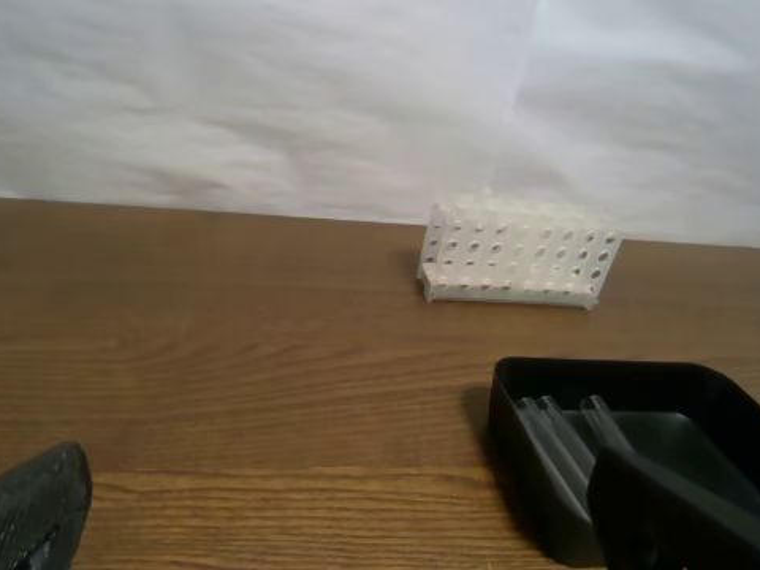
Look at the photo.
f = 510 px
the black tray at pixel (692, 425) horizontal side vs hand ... Right
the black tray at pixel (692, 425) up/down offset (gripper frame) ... Down by 18.7 centimeters
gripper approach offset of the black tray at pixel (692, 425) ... 23.0 centimeters
